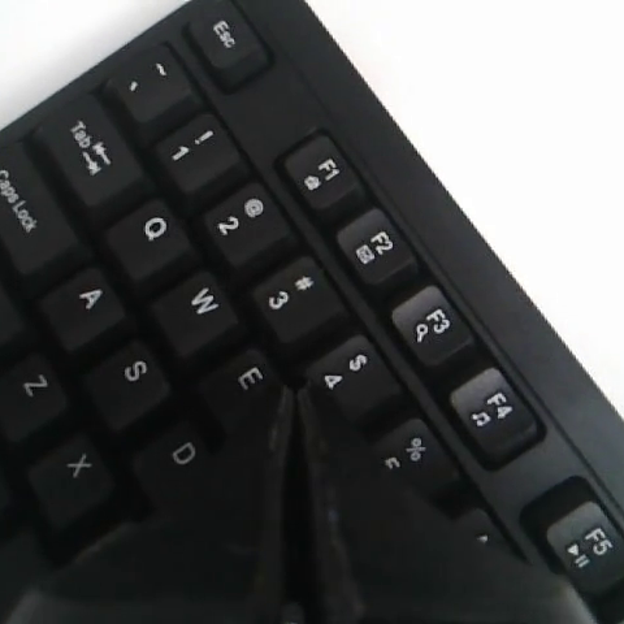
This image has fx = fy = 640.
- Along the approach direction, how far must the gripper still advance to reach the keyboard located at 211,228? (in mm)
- 28 millimeters
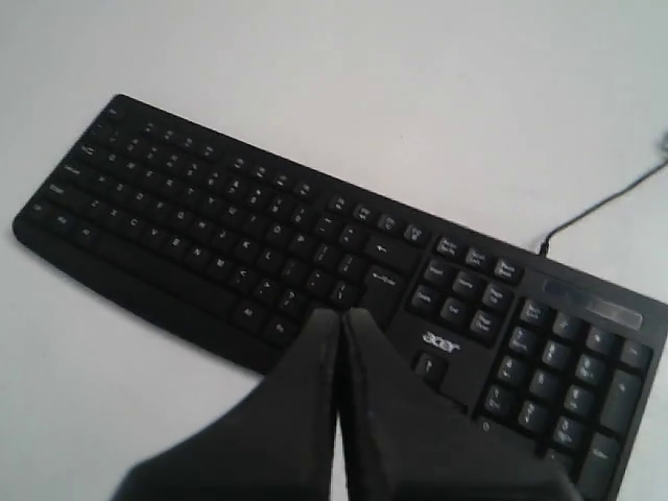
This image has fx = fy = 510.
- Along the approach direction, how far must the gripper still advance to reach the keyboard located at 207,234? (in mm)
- 243 millimeters
